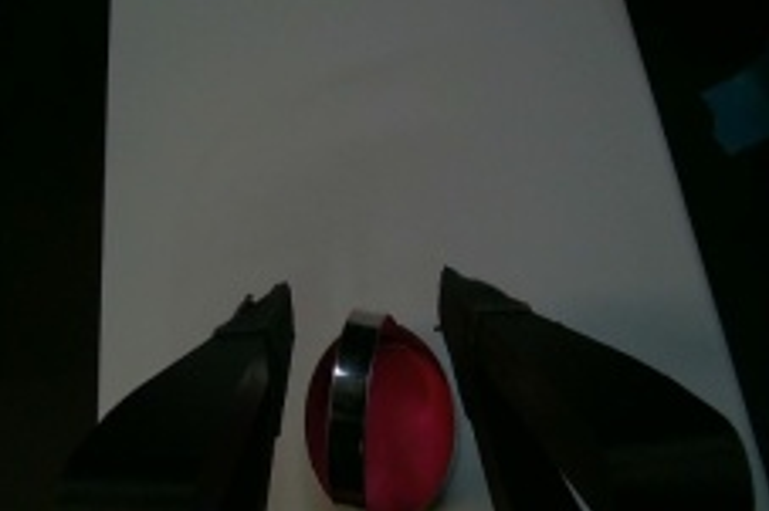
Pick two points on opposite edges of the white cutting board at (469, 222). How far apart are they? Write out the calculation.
Physical size ≈ 25.0 cm
Edge pixels: (102, 332), (670, 163)
Apparent size = √((670 − 102)² + (332 − 163)²) = 593 px
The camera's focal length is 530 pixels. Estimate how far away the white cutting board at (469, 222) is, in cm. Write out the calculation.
Depth = focal length × physical size ÷ apparent size = 530 × 25.0 ÷ 593 = 22.3 cm
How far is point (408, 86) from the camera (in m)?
0.24
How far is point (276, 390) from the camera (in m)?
0.13
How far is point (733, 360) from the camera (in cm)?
17.4
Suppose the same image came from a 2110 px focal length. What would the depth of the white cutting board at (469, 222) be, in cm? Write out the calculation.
Depth = focal length × physical size ÷ apparent size = 2110 × 25.0 ÷ 593 = 89.0 cm
